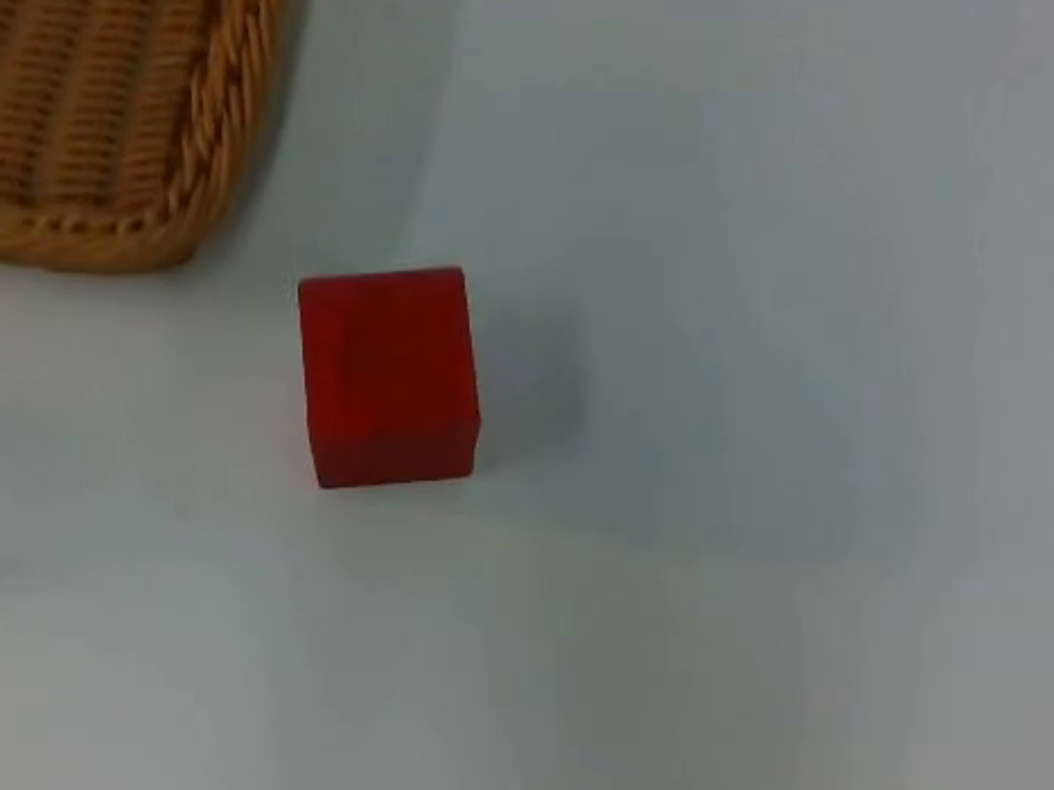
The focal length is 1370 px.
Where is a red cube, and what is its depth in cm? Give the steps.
Pixel: (391, 375)
Edges: (382, 274), (398, 481)
Apparent size = sqrt((398 - 382)^2 + (481 - 274)^2) = 208 px
Physical size ≈ 6.2 cm
Depth = focal length * physical size / apparent size = 1370 * 6.2 / 208 = 40.8 cm
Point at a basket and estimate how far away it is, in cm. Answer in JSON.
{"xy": [30, 188], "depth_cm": 44.7}
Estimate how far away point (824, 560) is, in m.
0.420
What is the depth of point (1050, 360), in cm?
43.9
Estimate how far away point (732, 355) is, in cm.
44.0
